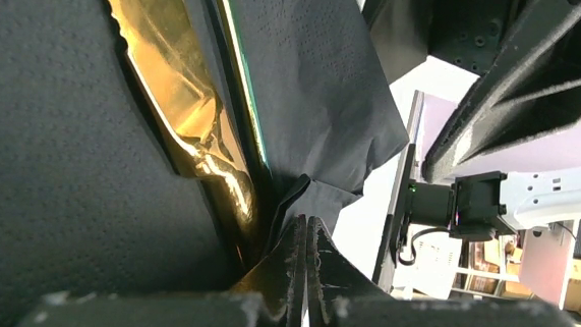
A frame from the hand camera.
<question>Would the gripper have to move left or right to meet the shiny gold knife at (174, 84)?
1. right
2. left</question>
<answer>2</answer>
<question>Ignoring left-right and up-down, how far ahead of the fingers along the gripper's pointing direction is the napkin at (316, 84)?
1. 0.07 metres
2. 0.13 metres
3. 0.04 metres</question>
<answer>3</answer>
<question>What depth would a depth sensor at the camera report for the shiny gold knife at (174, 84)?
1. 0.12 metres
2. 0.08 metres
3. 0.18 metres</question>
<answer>2</answer>
